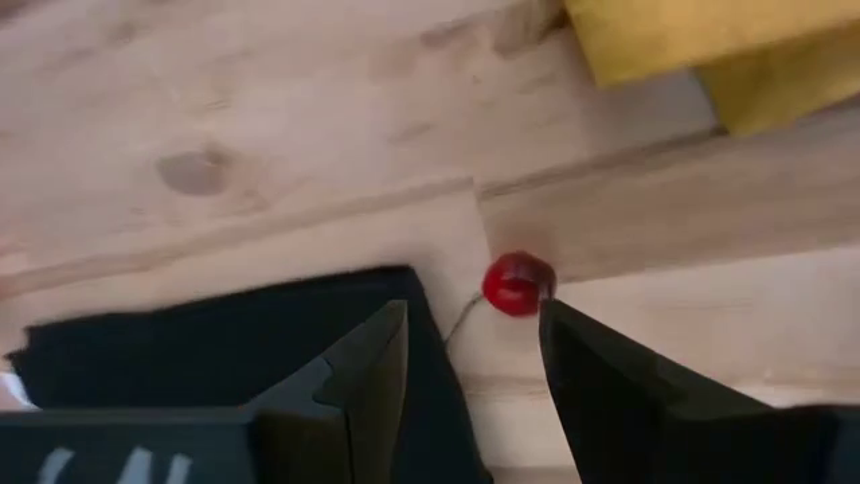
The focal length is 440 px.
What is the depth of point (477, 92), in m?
0.129
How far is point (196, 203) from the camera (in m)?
0.166
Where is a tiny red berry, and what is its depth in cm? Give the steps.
Pixel: (520, 284)
Opposite edges: (504, 314), (533, 256)
Span in the image = √((533 - 504)² + (314 - 256)²) = 65 px
Physical span ≈ 2.0 cm
Distance = focal length · physical span / span in the image = 440 · 2.0 / 65 = 13.5 cm
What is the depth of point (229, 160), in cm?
15.5
